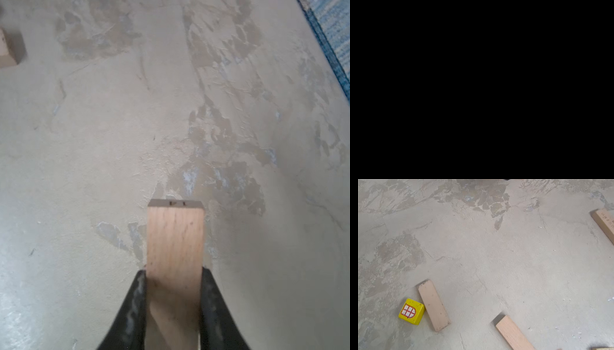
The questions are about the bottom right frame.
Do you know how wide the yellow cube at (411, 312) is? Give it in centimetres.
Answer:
3.4 centimetres
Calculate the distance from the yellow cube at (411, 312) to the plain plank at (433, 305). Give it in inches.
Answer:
1.3 inches
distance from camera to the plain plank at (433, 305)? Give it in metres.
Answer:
0.276 metres
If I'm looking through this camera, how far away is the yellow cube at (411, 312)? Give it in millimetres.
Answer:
267 millimetres
